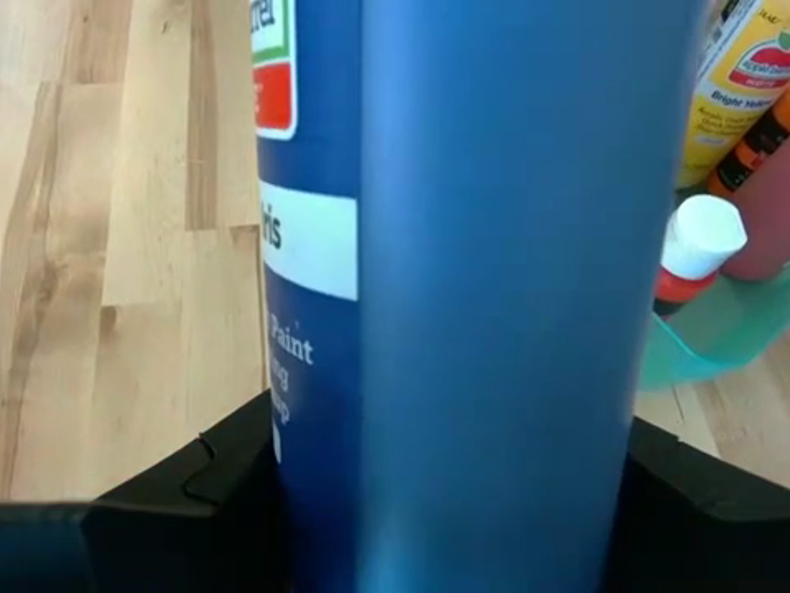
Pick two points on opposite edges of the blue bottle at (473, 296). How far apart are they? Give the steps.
True span ≈ 4.1 cm
Edge pixels: (269, 296), (650, 296)
Span in the image = 650 - 269 = 381 px
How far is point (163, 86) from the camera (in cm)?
36.1
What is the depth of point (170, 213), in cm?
31.6
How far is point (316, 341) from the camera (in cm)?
5.8
